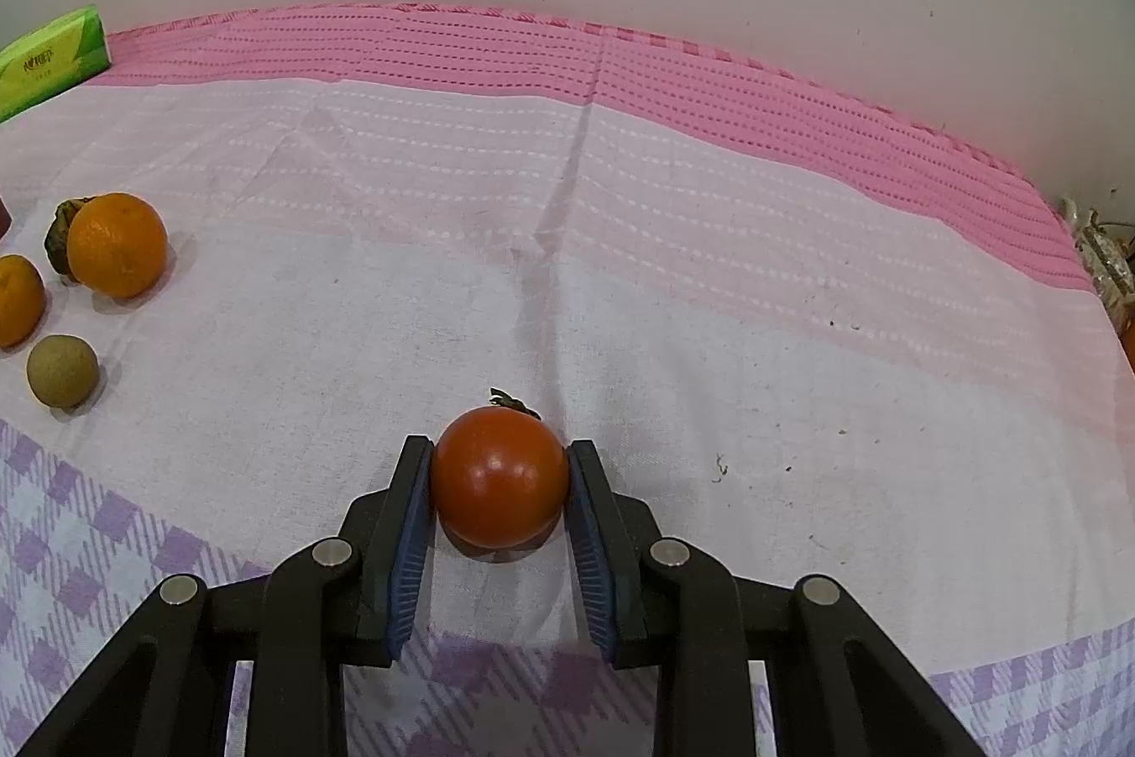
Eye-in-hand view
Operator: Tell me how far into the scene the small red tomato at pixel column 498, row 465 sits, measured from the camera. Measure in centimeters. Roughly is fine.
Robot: 10 cm.
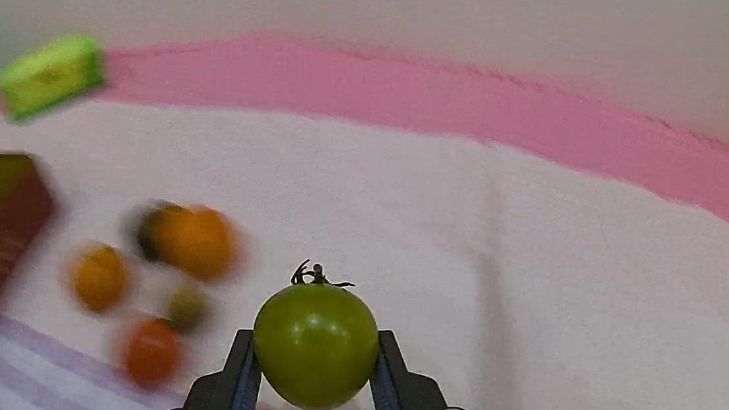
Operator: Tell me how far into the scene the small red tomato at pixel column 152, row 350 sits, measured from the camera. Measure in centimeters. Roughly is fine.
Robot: 15 cm.
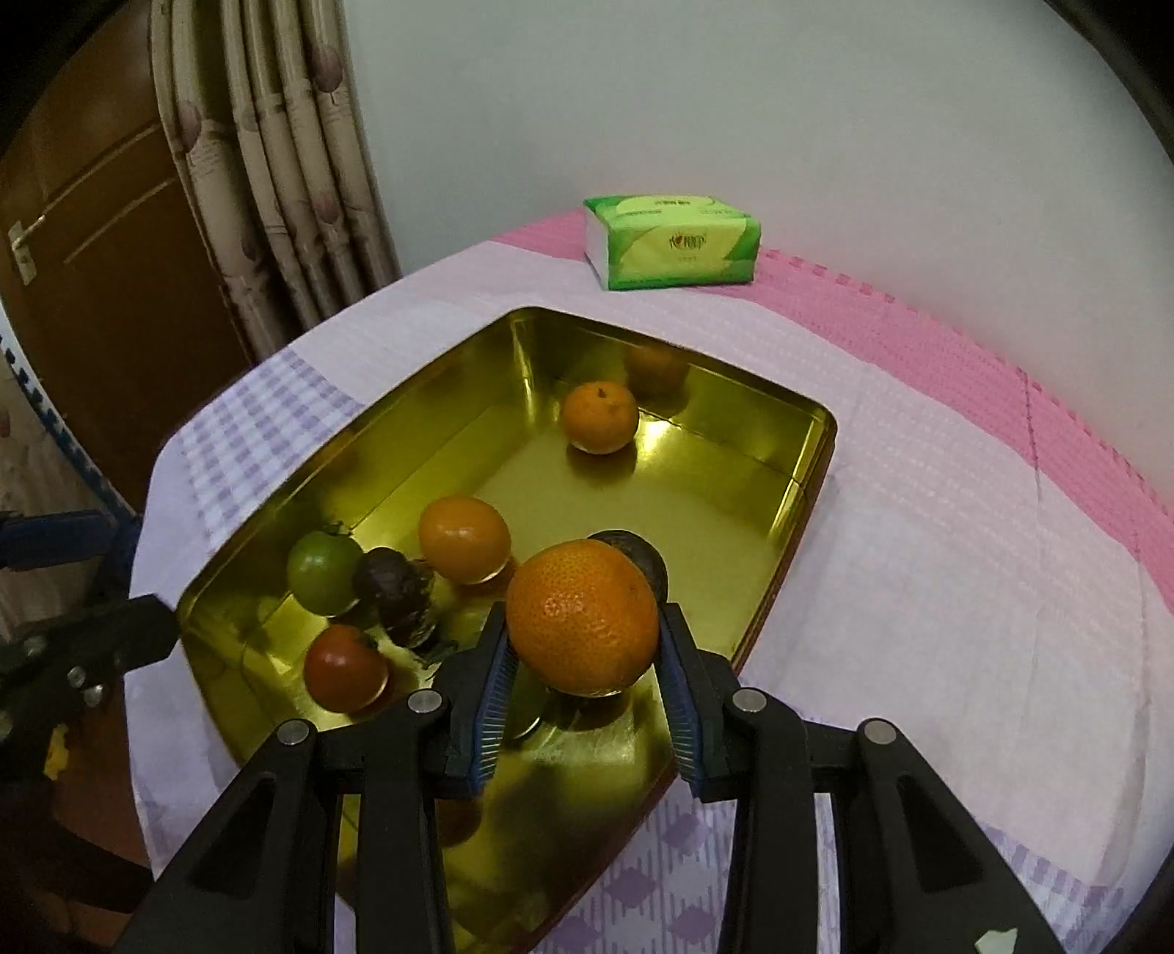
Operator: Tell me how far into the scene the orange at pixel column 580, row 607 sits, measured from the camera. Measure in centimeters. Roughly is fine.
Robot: 10 cm.
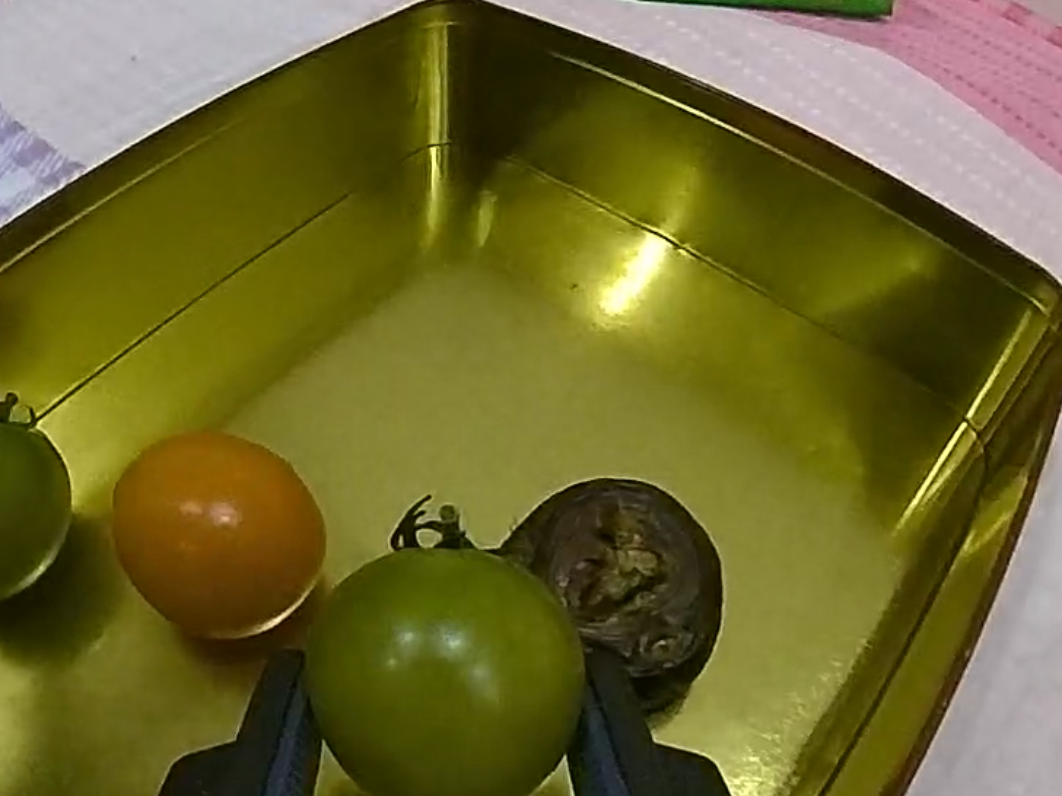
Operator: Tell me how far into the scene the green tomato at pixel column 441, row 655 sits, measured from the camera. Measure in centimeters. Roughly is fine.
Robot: 10 cm.
